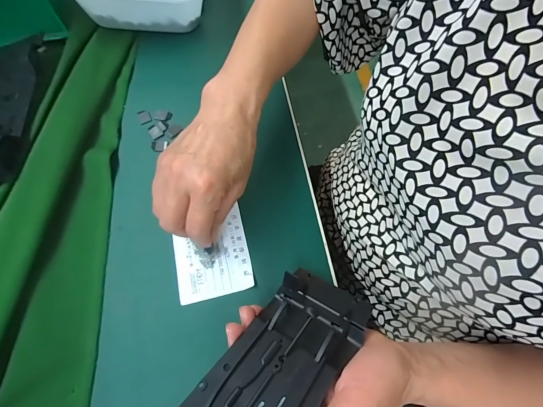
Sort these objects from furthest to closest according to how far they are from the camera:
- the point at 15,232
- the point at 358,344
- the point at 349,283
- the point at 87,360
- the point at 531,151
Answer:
the point at 349,283
the point at 15,232
the point at 87,360
the point at 358,344
the point at 531,151

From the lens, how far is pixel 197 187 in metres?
0.220

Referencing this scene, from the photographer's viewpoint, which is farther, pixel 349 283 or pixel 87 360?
pixel 349 283

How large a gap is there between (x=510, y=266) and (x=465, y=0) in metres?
0.158

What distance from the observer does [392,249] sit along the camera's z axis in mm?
265

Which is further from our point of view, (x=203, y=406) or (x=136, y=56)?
(x=136, y=56)

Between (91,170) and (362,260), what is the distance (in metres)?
0.305

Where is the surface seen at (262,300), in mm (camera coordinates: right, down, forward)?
(-8, 88, 267)

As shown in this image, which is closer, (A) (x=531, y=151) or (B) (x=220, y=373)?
(A) (x=531, y=151)

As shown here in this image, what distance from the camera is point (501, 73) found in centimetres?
16.3

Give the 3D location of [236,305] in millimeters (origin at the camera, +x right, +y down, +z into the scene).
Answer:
(-32, 92, 267)

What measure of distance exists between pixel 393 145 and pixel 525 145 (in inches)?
2.90

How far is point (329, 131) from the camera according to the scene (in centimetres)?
124.4

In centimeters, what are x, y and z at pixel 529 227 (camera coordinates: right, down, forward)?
(14.2, 1.3, 16.2)

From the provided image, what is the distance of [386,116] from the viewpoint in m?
0.213

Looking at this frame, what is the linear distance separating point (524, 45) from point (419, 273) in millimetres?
163

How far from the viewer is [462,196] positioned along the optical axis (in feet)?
0.609

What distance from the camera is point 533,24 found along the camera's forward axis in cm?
15.0

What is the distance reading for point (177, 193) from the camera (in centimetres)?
23.0

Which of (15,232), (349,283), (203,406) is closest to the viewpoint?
(203,406)

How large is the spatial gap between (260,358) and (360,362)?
68mm

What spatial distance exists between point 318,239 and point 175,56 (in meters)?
0.327

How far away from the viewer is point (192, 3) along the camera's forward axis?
352 mm
